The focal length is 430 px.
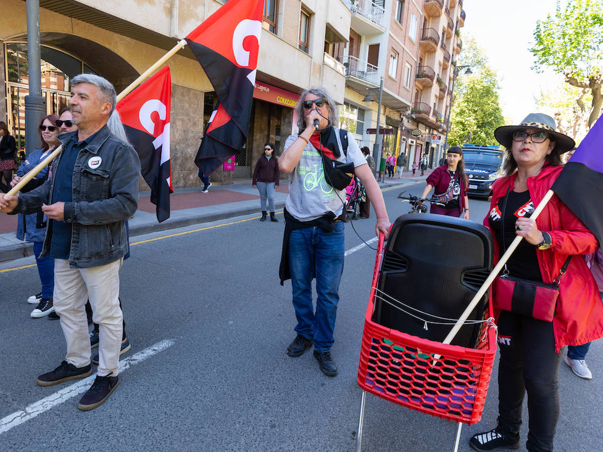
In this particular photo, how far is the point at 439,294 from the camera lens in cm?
226

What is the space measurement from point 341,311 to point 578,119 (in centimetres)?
2980

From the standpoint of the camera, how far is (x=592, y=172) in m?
2.15

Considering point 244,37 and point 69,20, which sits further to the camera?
point 69,20

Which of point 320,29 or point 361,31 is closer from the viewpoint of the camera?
point 320,29

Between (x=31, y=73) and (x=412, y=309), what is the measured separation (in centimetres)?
661

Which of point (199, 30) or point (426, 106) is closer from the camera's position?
point (199, 30)

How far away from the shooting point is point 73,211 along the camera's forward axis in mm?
2338

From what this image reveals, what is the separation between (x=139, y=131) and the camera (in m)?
3.80

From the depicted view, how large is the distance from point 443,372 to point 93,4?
10.2m

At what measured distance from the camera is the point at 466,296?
222 centimetres

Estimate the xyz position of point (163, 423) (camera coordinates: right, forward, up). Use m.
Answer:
(-0.84, 2.51, -1.20)

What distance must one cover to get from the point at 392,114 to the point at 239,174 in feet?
64.7

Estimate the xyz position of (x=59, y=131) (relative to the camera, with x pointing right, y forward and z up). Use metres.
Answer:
(-2.16, 3.64, 0.84)

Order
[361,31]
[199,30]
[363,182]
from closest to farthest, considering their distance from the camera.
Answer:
1. [363,182]
2. [199,30]
3. [361,31]

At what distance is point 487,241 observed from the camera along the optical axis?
2177 millimetres

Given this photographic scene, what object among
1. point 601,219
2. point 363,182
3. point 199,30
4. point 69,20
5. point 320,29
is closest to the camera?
point 601,219

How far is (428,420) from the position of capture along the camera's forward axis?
2.85 meters

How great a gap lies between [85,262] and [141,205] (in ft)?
25.6

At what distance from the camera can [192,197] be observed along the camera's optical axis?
479 inches

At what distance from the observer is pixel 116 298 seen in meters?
2.72

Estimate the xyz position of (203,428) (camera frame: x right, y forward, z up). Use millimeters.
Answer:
(-593, 2506, -1216)

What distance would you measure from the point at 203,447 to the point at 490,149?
21.1 m
